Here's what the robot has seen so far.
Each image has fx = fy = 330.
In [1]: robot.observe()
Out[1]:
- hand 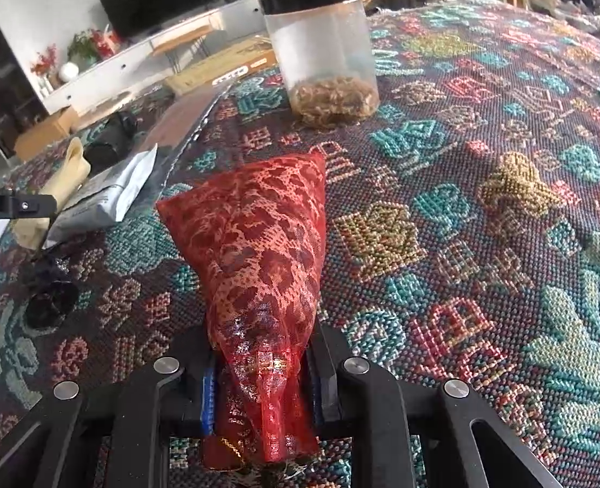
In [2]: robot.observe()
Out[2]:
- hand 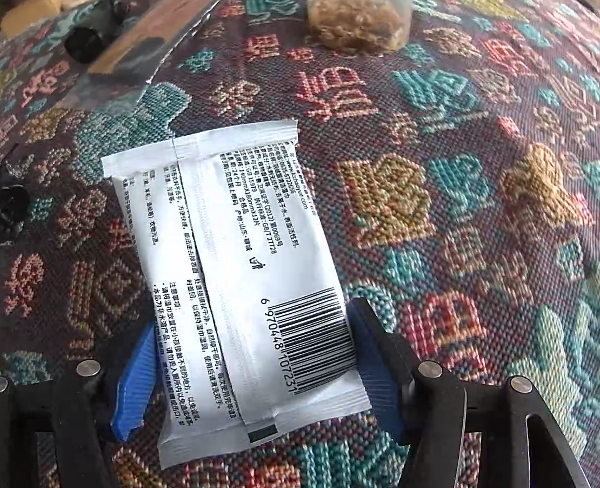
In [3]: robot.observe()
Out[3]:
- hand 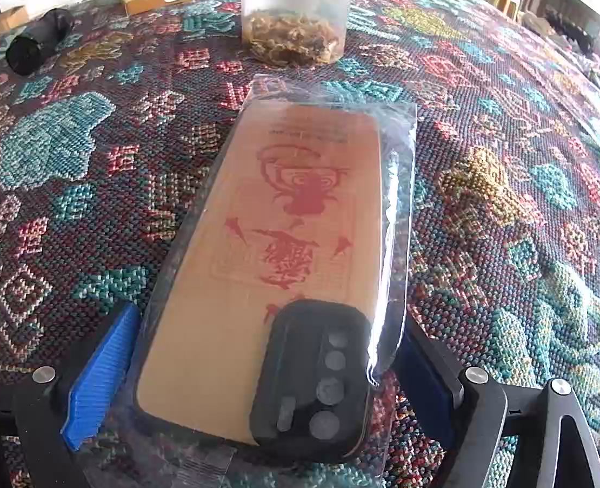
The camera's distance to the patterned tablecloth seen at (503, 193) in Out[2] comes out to 6.1 inches.
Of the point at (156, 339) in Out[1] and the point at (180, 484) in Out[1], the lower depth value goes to the point at (180, 484) in Out[1].
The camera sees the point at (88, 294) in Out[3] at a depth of 4.5 inches.
